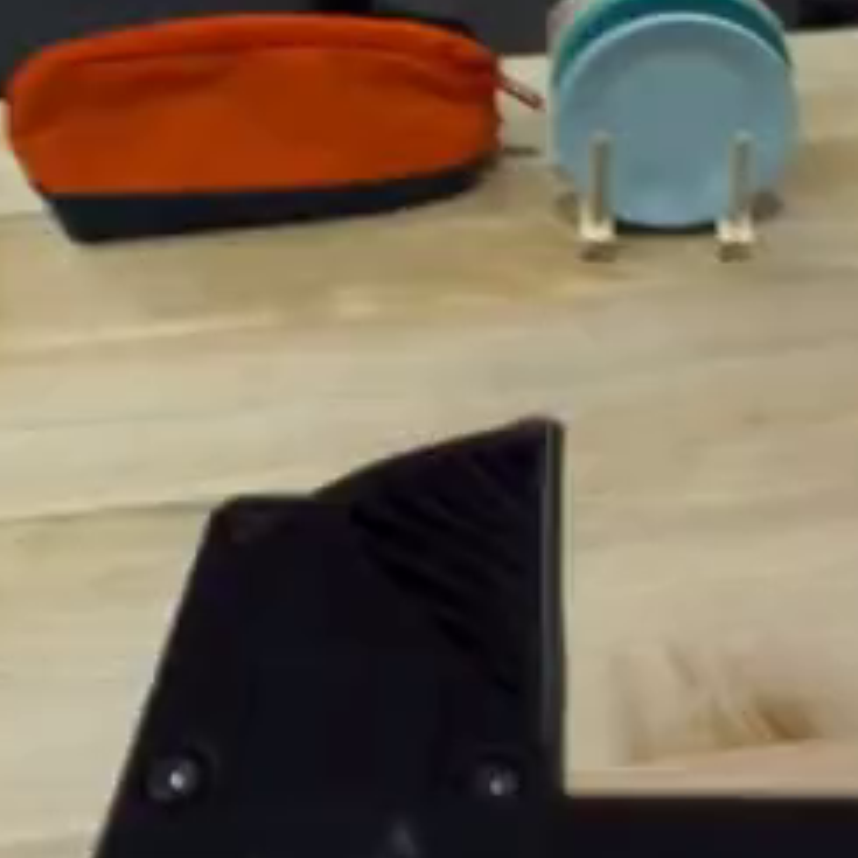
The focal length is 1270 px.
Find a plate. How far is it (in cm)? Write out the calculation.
Location: (681, 82)
Edge pixels: (551, 122), (796, 122)
Size in pixels = 796 - 551 = 245 px
Physical size ≈ 11.4 cm
Depth = focal length · physical size / size in pixels = 1270 · 11.4 / 245 = 59.1 cm
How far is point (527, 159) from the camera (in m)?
0.68
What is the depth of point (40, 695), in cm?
50.1
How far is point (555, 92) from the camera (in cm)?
59.2
